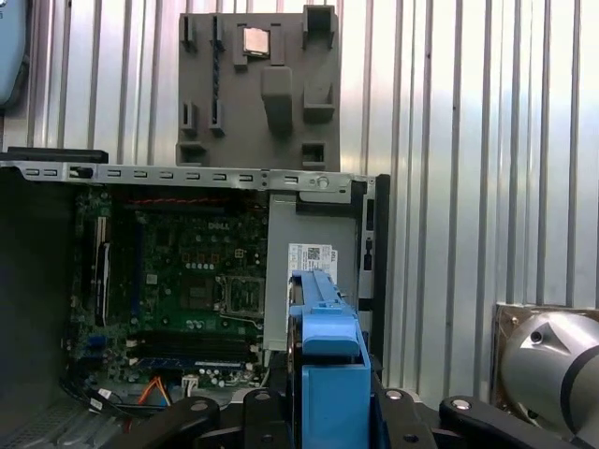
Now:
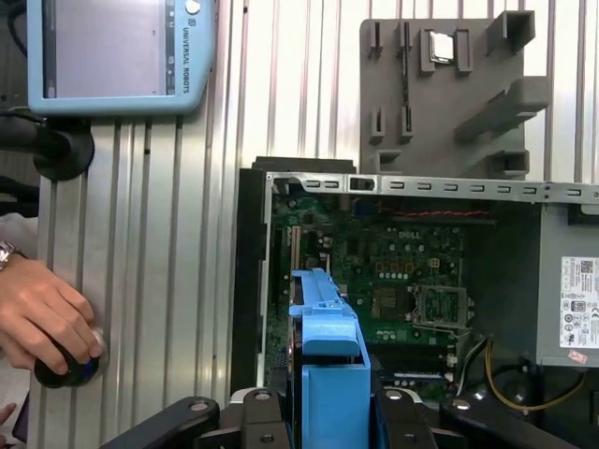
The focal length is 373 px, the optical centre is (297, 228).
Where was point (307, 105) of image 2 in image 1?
[127, 98]
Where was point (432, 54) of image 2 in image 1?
[244, 48]
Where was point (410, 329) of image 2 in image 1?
[219, 319]
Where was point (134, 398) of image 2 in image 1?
out of view
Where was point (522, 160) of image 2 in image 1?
[323, 152]
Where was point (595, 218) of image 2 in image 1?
[315, 205]
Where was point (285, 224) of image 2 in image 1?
[98, 216]
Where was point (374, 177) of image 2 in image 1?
[94, 165]
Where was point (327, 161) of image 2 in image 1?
[73, 151]
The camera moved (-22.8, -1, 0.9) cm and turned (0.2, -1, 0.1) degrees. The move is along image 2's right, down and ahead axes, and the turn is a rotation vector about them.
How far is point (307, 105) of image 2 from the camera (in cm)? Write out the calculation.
Same point in image 1: (127, 98)
Lens distortion: small
Corrected for the turn = (127, 98) rotated by (-0.2, 1, -0.1) degrees = (135, 101)
Shift in x = 135 - 307 = -172 px
Pixels from centre = 135 - 297 = -162 px
Depth = (focal length * move right - pixels from centre * move ahead) / shift = (373 * (-22.8) - (-162) * 0.9) / (-172) = (-8504.4 - (-145.8)) / (-172) = -8358.6 / (-172) = 48.6 cm
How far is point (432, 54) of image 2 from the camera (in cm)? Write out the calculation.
Same point in image 1: (244, 48)
Lens distortion: small
Corrected for the turn = (244, 48) rotated by (-0.2, 1, -0.1) degrees = (250, 50)
Shift in x = 250 - 432 = -182 px
Pixels from centre = 250 - 297 = -47 px
Depth = (focal length * move right - pixels from centre * move ahead) / shift = (373 * (-22.8) - (-47) * 0.9) / (-182) = (-8504.4 - (-42.3)) / (-182) = -8462.1 / (-182) = 46.5 cm
